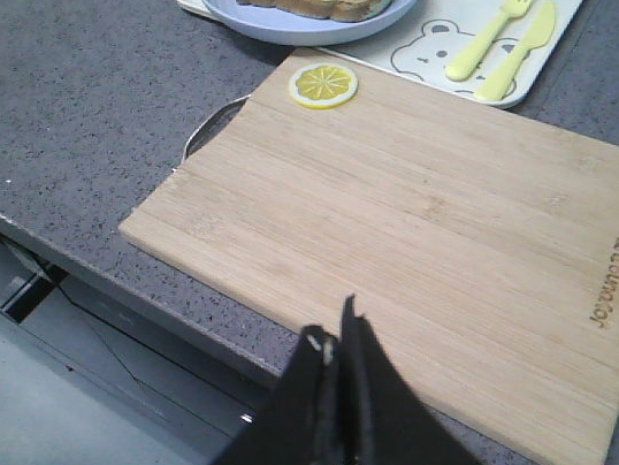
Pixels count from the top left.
Query: How far is point 560,14 from where the picture was taken? Roughly is fine. Tell me briefly.
Result: 53 centimetres, roughly.
Query: In the actual world, point 560,14 is how far from point 448,289? Roughly is fine. Tell me briefly.
Result: Close to 34 centimetres.
Query: Depth to point 593,225, please. Roughly is fine. Tell me briefly.
Result: 37 centimetres.
Query: the depth at point 575,401? Roughly is fine. Answer in a sentence.
Result: That's 31 centimetres.
